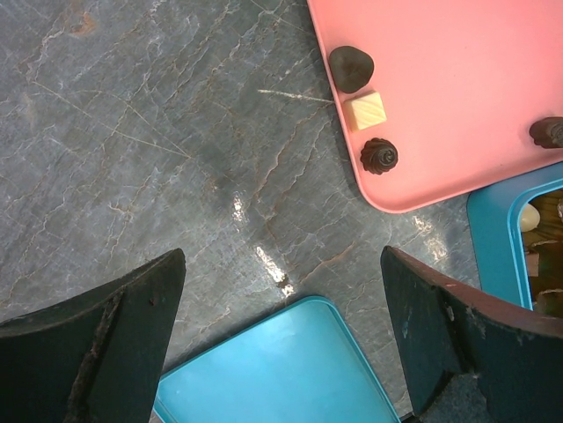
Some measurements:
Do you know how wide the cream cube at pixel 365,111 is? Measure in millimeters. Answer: 28 millimeters wide.
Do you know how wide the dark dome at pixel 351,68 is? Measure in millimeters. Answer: 31 millimeters wide.
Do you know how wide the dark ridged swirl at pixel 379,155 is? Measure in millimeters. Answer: 27 millimeters wide.
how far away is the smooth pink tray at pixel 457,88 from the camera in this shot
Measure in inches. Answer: Looks like 10.9 inches.
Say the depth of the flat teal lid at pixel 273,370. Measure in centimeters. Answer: It's about 31.4 centimeters away.
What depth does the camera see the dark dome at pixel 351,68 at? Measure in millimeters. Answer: Depth: 250 millimeters.
